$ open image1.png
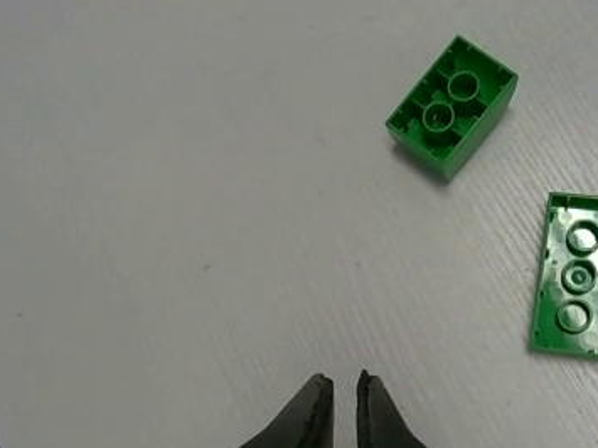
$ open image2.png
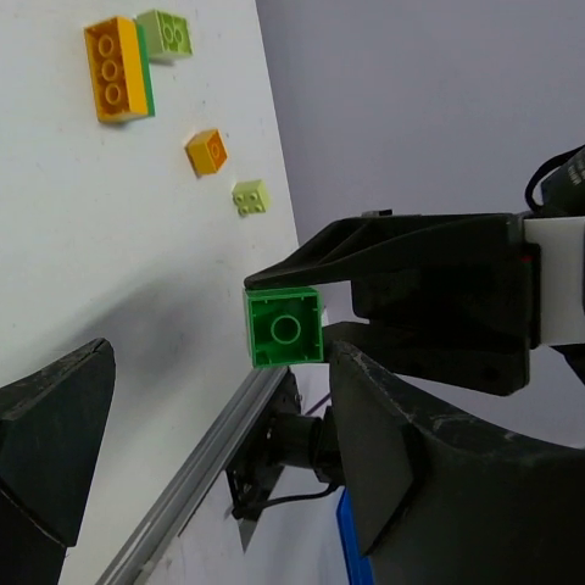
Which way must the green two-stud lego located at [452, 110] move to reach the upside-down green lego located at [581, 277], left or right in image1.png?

right

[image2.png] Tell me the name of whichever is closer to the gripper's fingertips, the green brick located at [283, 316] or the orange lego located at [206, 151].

the green brick

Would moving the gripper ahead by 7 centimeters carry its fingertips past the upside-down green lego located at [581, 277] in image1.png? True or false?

false

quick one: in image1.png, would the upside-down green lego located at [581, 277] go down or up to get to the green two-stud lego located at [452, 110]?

up

